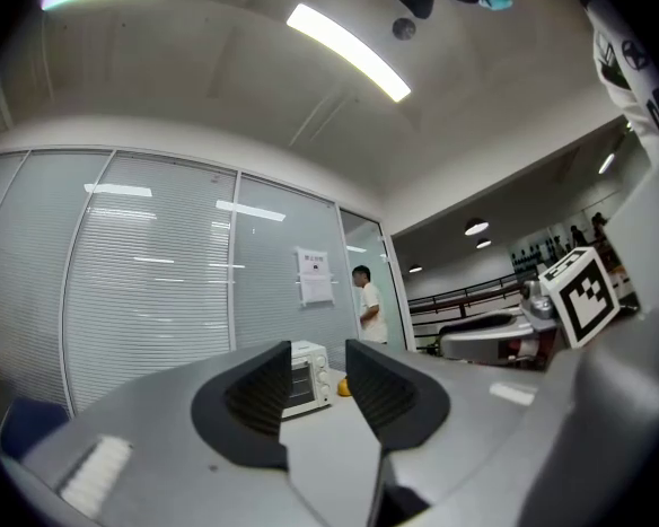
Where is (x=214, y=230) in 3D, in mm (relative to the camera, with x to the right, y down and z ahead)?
(-769, -219, 991)

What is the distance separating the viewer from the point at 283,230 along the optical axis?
1352 millimetres

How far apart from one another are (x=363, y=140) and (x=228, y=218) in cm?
230.1

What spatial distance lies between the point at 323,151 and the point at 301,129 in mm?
670

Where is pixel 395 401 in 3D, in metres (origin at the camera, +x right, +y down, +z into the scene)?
(0.031, 0.063, 0.063)

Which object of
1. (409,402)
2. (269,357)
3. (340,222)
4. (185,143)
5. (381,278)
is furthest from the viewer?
(381,278)

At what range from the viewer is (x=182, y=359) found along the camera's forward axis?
66.0 centimetres

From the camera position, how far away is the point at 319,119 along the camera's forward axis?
1.71m

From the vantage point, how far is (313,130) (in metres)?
1.86

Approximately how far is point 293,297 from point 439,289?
224.11 inches

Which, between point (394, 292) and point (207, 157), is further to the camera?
point (394, 292)

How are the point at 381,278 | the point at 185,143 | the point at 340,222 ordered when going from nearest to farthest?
the point at 185,143
the point at 340,222
the point at 381,278

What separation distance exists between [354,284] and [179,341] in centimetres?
154.2

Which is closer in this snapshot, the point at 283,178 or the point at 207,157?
the point at 207,157

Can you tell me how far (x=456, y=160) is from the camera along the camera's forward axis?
1.74m

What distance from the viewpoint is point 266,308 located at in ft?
3.53

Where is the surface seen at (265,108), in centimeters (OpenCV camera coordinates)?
(-75.5, -189.4, 154.3)

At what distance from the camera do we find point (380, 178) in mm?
2761

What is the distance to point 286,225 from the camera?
4.536 feet

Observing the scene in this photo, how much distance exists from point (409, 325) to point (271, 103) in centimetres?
331.3

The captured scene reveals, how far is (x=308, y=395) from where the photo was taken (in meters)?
0.58

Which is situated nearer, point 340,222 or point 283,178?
point 283,178

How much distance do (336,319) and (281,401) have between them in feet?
4.56
